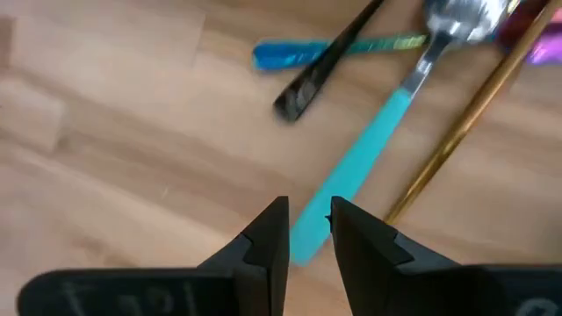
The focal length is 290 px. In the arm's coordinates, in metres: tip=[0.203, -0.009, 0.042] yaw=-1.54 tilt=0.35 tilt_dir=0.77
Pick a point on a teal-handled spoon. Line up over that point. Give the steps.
Teal-handled spoon: pixel (369, 158)
Where the gripper would land: (327, 181)
Offset right in the picture ~ 0.021 m
Offset up in the picture ~ 0.013 m
Picture right, in the arm's axes = (cos(yaw), sin(yaw)) = (cos(-1.54), sin(-1.54)) = (0.031, -1.000)
Picture up, in the arm's axes = (-sin(yaw), cos(yaw)) = (1.000, 0.031)
Move = offset right * picture right + offset up * picture up = 0.021 * (0.031, -1.000) + 0.013 * (1.000, 0.031) = (0.014, -0.021) m
Goal = tip + move = (0.203, -0.009) + (0.014, -0.021) = (0.217, -0.030) m
Length of the move = sqrt(0.014**2 + (-0.021)**2) = 0.025 m
Lined up already (within 0.02 m)? 0.025 >= 0.02, so no
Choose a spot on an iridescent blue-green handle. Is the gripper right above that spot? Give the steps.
Iridescent blue-green handle: pixel (372, 45)
Where the gripper would land: (327, 181)
Offset right in the picture ~ 0.022 m
Offset up in the picture ~ 0.073 m
Picture right, in the arm's axes = (cos(yaw), sin(yaw)) = (cos(-1.54), sin(-1.54)) = (0.031, -1.000)
Picture up, in the arm's axes = (-sin(yaw), cos(yaw)) = (1.000, 0.031)
Move = offset right * picture right + offset up * picture up = 0.022 * (0.031, -1.000) + 0.073 * (1.000, 0.031) = (0.074, -0.020) m
Goal = tip + move = (0.203, -0.009) + (0.074, -0.020) = (0.277, -0.029) m
Length of the move = sqrt(0.074**2 + (-0.020)**2) = 0.077 m
Lined up (within 0.02 m)? 0.077 >= 0.02, so no
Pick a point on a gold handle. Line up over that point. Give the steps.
Gold handle: pixel (466, 123)
Where the gripper would land: (327, 181)
Offset right in the picture ~ 0.069 m
Offset up in the picture ~ 0.032 m
Picture right, in the arm's axes = (cos(yaw), sin(yaw)) = (cos(-1.54), sin(-1.54)) = (0.031, -1.000)
Picture up, in the arm's axes = (-sin(yaw), cos(yaw)) = (1.000, 0.031)
Move = offset right * picture right + offset up * picture up = 0.069 * (0.031, -1.000) + 0.032 * (1.000, 0.031) = (0.034, -0.068) m
Goal = tip + move = (0.203, -0.009) + (0.034, -0.068) = (0.237, -0.077) m
Length of the move = sqrt(0.034**2 + (-0.068)**2) = 0.076 m
Lined up already (within 0.02 m)? 0.076 >= 0.02, so no
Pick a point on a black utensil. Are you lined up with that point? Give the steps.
Black utensil: pixel (329, 61)
Where the gripper would land: (327, 181)
Offset right in the picture ~ 0.000 m
Offset up in the picture ~ 0.066 m
Picture right, in the arm's axes = (cos(yaw), sin(yaw)) = (cos(-1.54), sin(-1.54)) = (0.031, -1.000)
Picture up, in the arm's axes = (-sin(yaw), cos(yaw)) = (1.000, 0.031)
Move = offset right * picture right + offset up * picture up = 0.000 * (0.031, -1.000) + 0.066 * (1.000, 0.031) = (0.066, 0.002) m
Goal = tip + move = (0.203, -0.009) + (0.066, 0.002) = (0.269, -0.007) m
Length of the move = sqrt(0.066**2 + 0.002**2) = 0.066 m
Lined up (within 0.02 m)? 0.066 >= 0.02, so no
